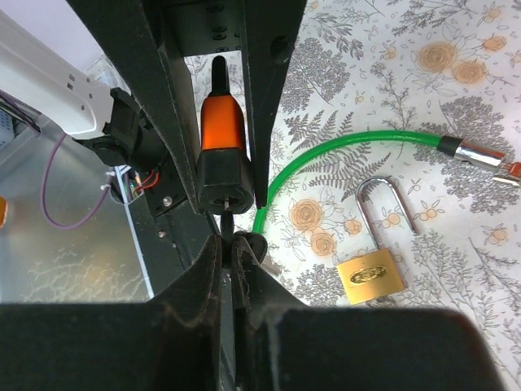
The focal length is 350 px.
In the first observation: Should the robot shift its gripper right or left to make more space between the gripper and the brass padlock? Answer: left
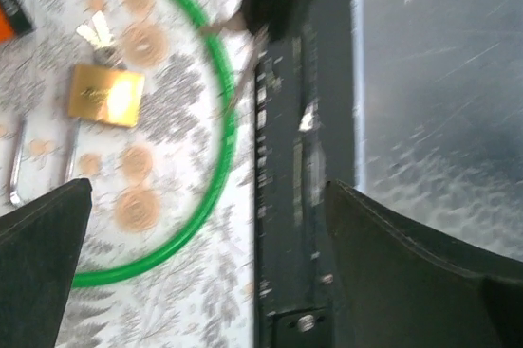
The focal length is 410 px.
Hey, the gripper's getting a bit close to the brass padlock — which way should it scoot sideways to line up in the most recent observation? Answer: left
